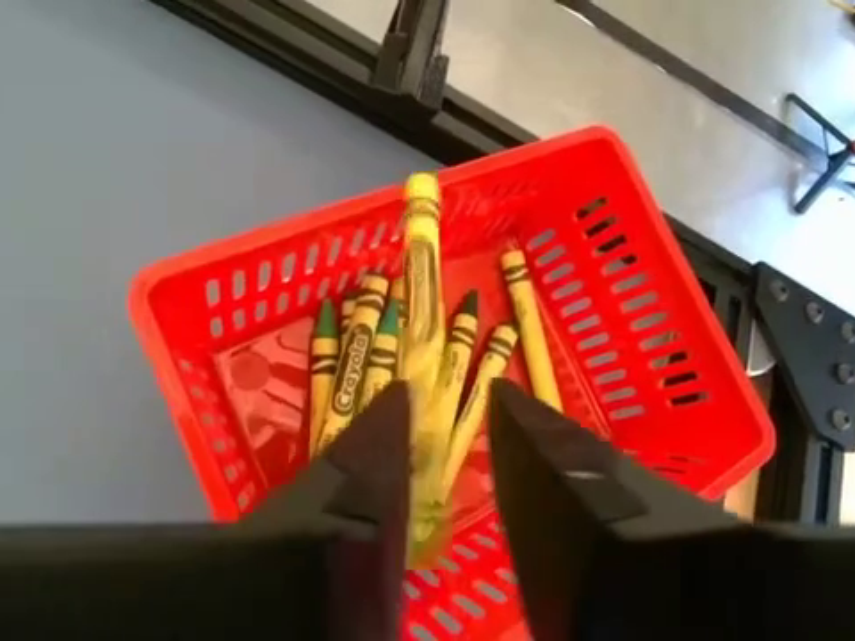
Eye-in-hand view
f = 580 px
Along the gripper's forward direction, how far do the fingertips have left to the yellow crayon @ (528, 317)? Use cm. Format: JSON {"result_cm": 10.3}
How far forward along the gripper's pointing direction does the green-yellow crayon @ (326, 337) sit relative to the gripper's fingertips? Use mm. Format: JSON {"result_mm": 74}
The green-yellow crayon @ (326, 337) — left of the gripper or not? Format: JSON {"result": true}
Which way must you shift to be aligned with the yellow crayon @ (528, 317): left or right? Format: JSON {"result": "right"}
